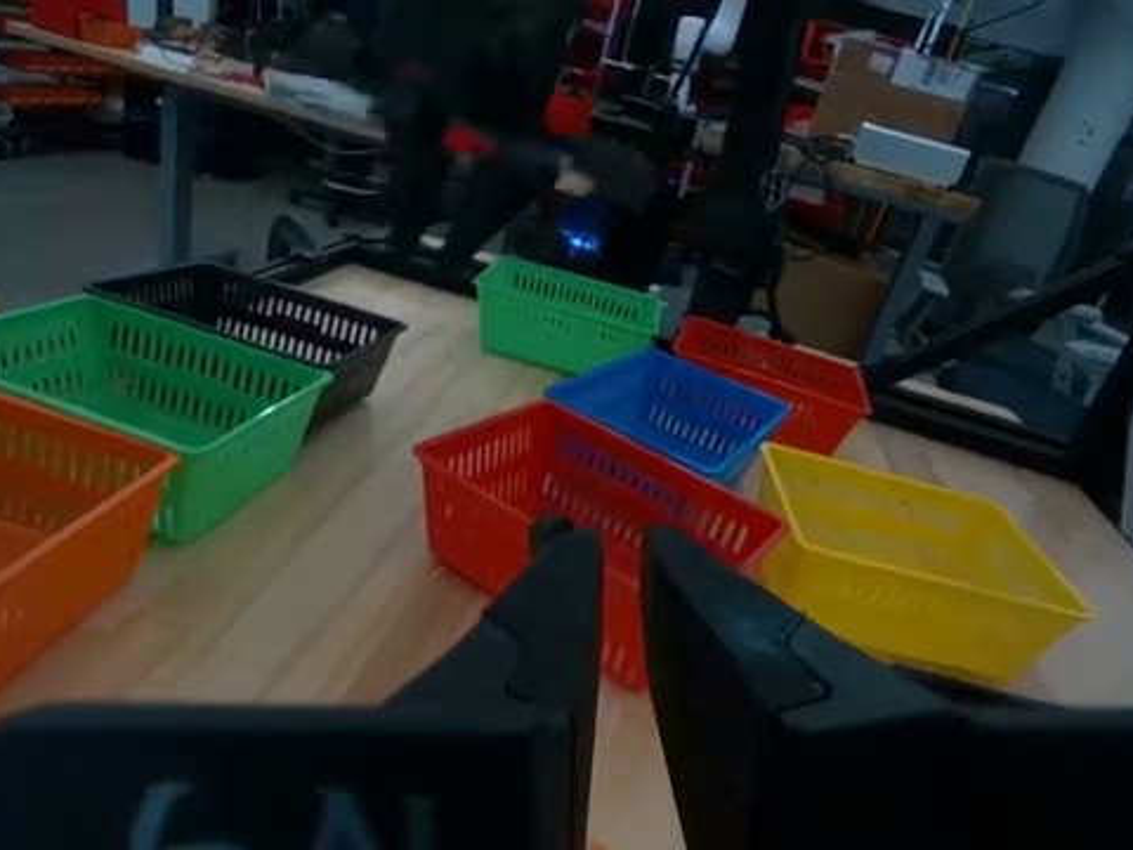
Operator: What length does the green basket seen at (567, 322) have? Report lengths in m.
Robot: close to 0.150m
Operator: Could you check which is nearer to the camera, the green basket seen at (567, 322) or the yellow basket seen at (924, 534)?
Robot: That would be the yellow basket.
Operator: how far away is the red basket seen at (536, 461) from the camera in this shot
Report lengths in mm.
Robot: About 442mm.
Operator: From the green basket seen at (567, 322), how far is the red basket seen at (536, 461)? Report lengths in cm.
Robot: The distance is about 23.2cm.
